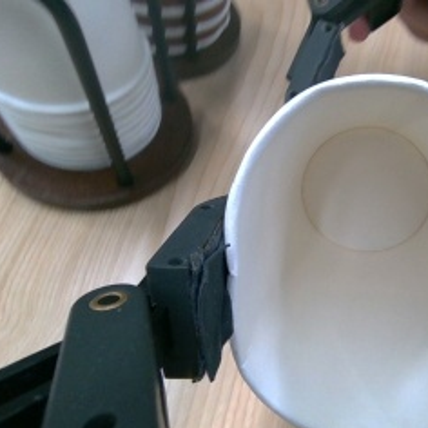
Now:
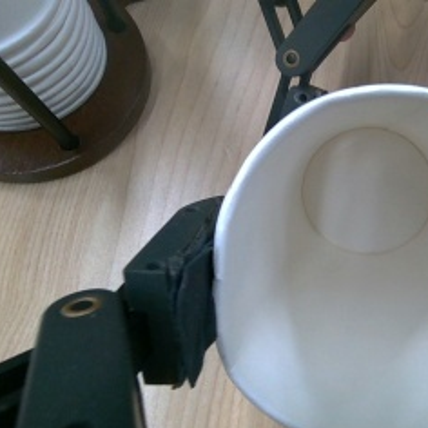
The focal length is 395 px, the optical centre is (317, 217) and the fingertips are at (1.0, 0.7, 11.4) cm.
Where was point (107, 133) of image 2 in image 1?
[156, 177]
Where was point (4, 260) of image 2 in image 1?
[55, 274]
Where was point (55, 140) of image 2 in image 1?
[114, 178]
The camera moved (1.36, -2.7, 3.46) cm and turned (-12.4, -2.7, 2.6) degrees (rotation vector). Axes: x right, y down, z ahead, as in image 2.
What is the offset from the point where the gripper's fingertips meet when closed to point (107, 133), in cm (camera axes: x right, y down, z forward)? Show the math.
In image 1: (156, 177)
Lens distortion: small
Corrected for the turn = (156, 177) rotated by (12.4, 2.7, -2.6) degrees = (167, 96)
Parallax in x = 167 - 107 = 60 px
Pixels from centre = 167 - 317 = -150 px
Depth = (focal length × move right - pixels from centre × move ahead) / parallax = (395 × 1.36 - (-150) × 3.46) / 60 = (537.2 - (-519)) / 60 = 1056.2 / 60 = 17.6 cm
Right of the camera = (x - centre x) × depth / focal length = (107 - 317) × 17.6 / 395 = -9.4 cm
Down from the camera = (y - centre y) × depth / focal length = (133 - 217) × 17.6 / 395 = -3.7 cm
From the fingertips = (right, down, depth) - fingertips = (-9.4, -3.7, 17.6) - (1.0, 0.7, 11.4) = (-10.4, -4.4, 6.2) cm
Between the fingers? no
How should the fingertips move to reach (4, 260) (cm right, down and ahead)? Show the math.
In image 1: (55, 274)
Lens distortion: small
Corrected for the turn = (55, 274) rotated by (12.4, 2.7, -2.6) degrees = (84, 199)
Parallax in x = 84 - 4 = 80 px
Pixels from centre = 84 - 317 = -233 px
Depth = (focal length × move right - pixels from centre × move ahead) / parallax = (395 × 1.36 - (-233) × 3.46) / 80 = (537.2 - (-806.18)) / 80 = 1343.38 / 80 = 16.8 cm
Right of the camera ≈ -13.5 cm
Down from the camera ≈ 1.8 cm
From the fingertips = (right, down, depth) - fingertips = (-13.5, 1.8, 16.8) - (1.0, 0.7, 11.4) = (-14.5, 1.1, 5.4) cm
Between the fingers? no
